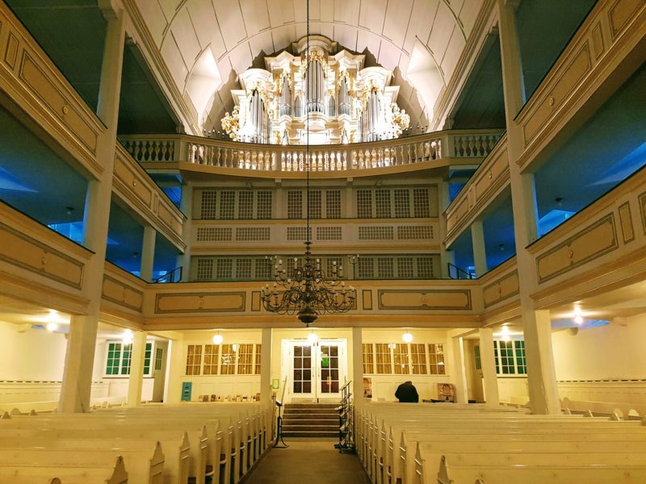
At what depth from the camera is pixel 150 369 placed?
15039 mm

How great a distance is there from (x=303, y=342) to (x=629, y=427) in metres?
10.4

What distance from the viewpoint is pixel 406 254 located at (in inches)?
582

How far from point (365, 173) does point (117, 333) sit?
26.7 feet

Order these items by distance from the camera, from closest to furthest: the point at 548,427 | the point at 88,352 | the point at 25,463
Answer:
the point at 25,463
the point at 548,427
the point at 88,352

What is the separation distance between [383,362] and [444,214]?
4.75 meters

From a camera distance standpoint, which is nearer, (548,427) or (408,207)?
(548,427)

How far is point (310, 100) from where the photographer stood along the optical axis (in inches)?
693

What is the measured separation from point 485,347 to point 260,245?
697 cm

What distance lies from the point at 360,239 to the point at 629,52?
956cm

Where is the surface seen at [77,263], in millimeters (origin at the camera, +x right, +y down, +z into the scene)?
(-4286, 373, 8555)

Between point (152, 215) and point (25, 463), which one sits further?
point (152, 215)

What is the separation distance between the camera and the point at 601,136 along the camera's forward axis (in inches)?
318

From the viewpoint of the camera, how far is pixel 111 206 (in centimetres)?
1152

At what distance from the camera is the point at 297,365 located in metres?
14.5

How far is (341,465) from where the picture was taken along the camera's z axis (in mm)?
8352

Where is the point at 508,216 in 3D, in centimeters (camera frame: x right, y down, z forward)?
(449, -62, 1188)

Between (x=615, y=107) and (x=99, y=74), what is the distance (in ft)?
38.1

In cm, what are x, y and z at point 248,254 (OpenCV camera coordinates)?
(-225, 38, 1479)

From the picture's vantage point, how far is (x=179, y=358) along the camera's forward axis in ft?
48.2

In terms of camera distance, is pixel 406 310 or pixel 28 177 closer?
pixel 28 177

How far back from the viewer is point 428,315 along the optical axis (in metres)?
11.9

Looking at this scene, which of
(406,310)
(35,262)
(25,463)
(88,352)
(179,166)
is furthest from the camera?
(179,166)
